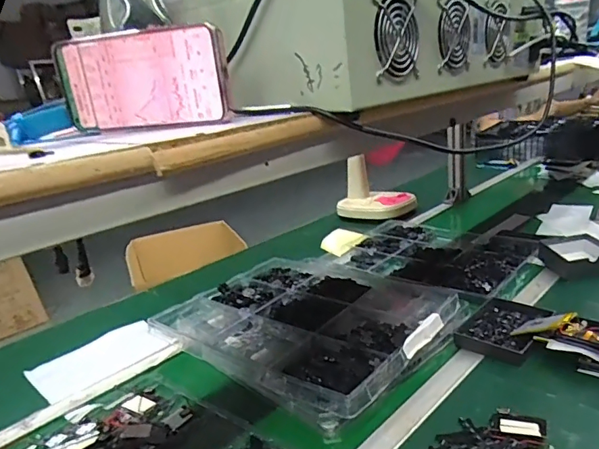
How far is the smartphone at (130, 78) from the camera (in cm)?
41.0
